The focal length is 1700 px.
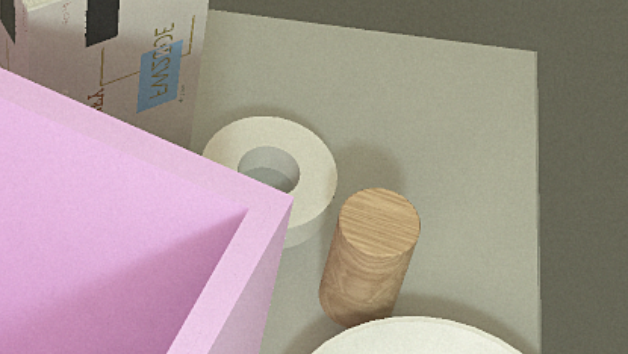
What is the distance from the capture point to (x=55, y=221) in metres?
0.67

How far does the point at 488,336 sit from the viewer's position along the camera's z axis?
0.80 meters

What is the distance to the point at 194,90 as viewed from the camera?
832 millimetres

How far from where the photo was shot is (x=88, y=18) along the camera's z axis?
0.74 meters

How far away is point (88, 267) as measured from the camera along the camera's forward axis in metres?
0.69

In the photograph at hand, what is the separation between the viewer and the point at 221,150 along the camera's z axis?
0.87 metres
